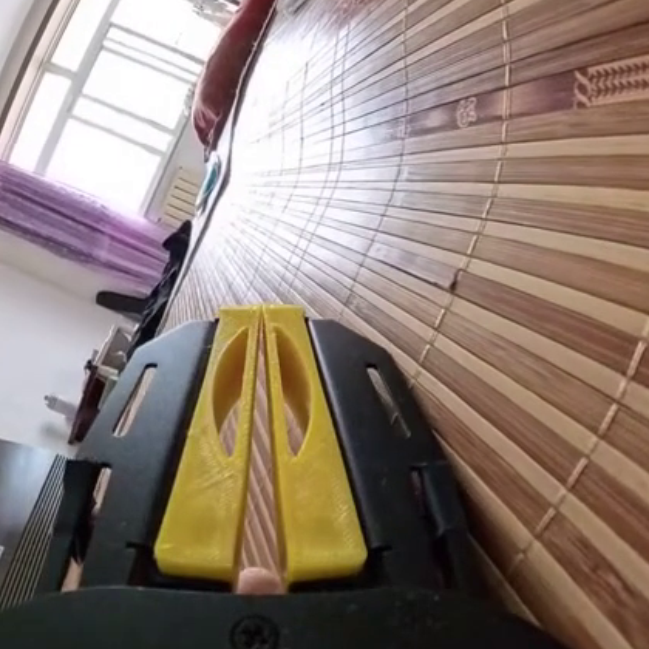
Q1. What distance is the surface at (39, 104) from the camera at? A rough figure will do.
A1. roughly 11 ft

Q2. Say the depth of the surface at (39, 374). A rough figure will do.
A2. roughly 9 ft

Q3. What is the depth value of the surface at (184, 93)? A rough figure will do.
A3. roughly 12 ft

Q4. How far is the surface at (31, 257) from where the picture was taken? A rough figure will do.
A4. roughly 12 ft

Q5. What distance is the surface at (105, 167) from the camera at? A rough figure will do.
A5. roughly 12 ft

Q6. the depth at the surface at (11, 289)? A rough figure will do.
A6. roughly 11 ft

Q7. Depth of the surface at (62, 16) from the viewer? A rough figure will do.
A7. roughly 10 ft

